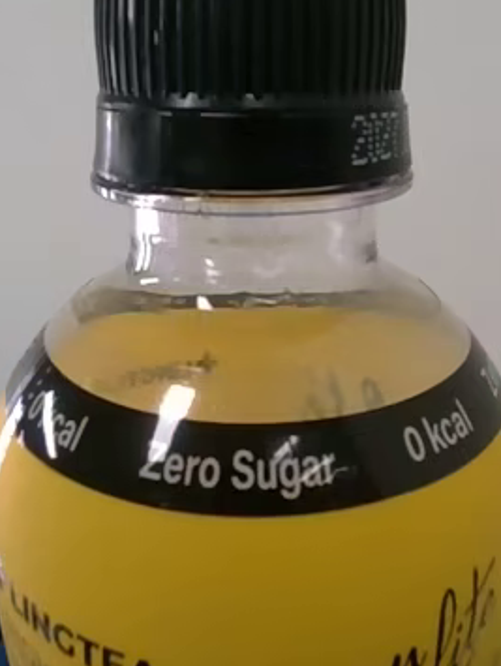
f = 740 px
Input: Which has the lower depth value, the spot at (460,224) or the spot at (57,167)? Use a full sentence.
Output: Of the spot at (57,167) and the spot at (460,224), the one nearer the lens is the spot at (460,224).
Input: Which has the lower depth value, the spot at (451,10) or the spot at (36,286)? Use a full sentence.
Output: Of the spot at (36,286) and the spot at (451,10), the one nearer the lens is the spot at (451,10).
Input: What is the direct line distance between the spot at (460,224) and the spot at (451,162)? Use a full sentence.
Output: The direct distance between the spot at (460,224) and the spot at (451,162) works out to 20 millimetres.
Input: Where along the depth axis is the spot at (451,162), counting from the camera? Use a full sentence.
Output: Relative to the camera, the spot at (451,162) sits at a depth of 225 millimetres.
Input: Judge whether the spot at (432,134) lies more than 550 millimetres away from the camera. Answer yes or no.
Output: No
